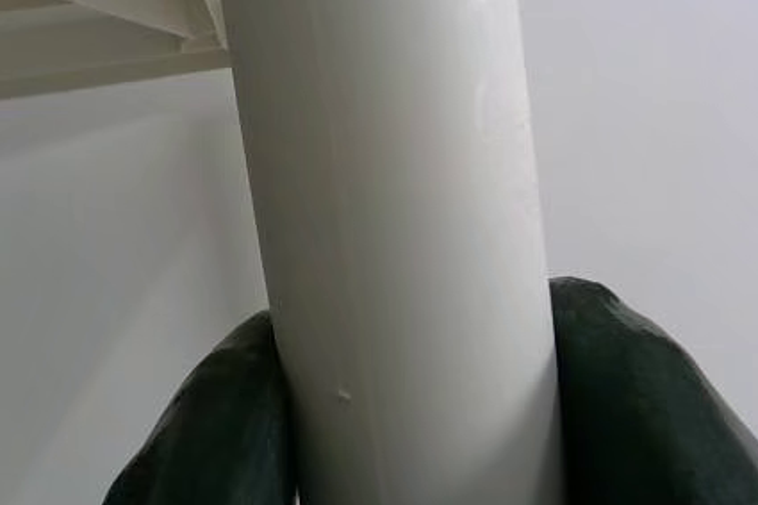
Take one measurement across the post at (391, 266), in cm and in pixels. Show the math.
Actual size: about 3.0 cm
Edges: (268, 281), (543, 248)
Size in the image = sqrt((543 - 268)^2 + (281 - 248)^2) = 277 px
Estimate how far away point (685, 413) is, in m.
0.062
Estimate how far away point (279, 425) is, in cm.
7.4
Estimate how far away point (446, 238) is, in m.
0.070
